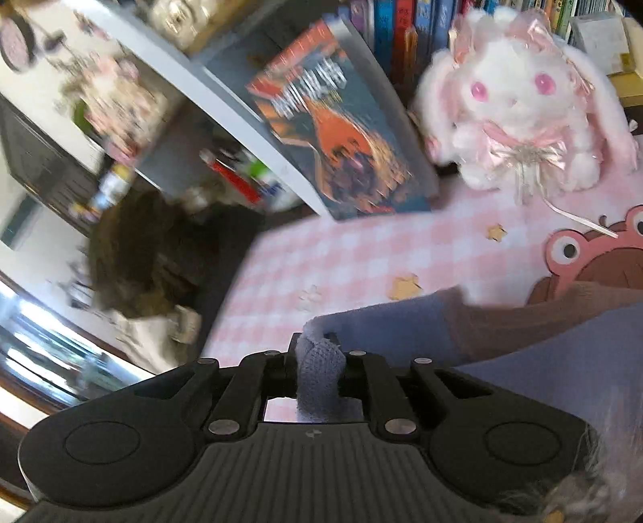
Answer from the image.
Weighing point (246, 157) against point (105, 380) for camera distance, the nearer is point (246, 157).
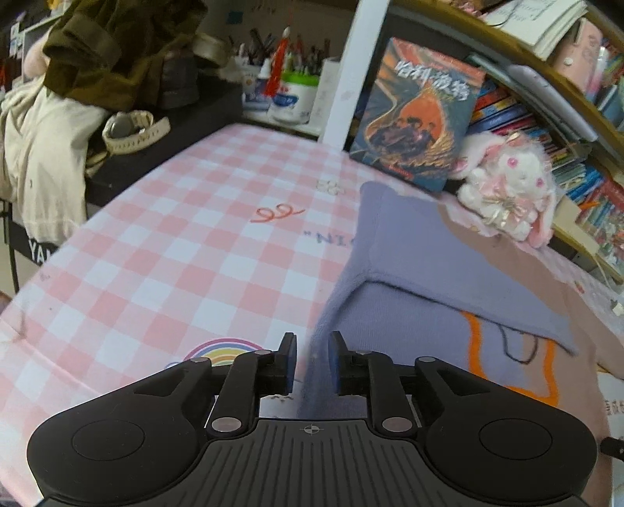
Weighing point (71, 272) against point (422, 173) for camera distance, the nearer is point (71, 272).
